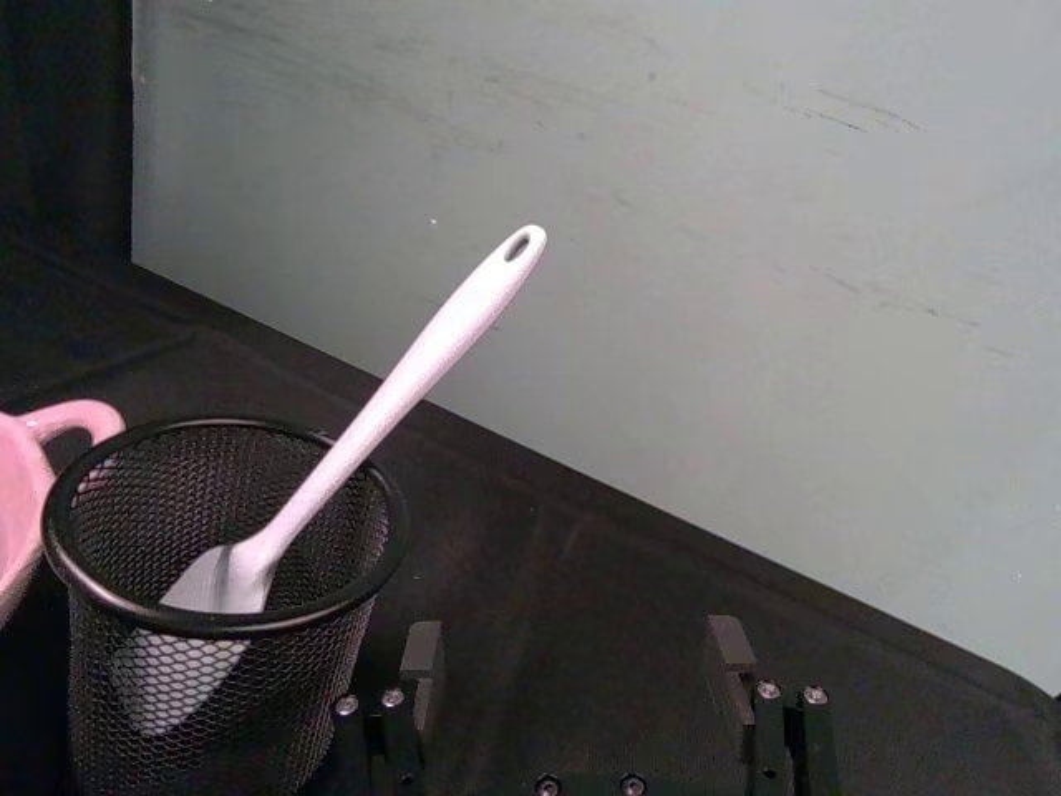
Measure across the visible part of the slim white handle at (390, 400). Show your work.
True span ≈ 13.6 cm
Edge pixels: (258, 549), (542, 229)
Span in pixels = √((542 − 258)² + (549 − 229)²) = 428 px
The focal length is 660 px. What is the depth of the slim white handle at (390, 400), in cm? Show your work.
Distance from the camera = focal length × true span ÷ span in pixels = 660 × 13.6 ÷ 428 = 21.0 cm
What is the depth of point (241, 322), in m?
0.462
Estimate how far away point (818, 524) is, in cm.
73.0
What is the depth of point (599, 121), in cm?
64.7
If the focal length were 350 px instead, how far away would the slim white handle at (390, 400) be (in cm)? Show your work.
Distance from the camera = focal length × true span ÷ span in pixels = 350 × 13.6 ÷ 428 = 11.1 cm
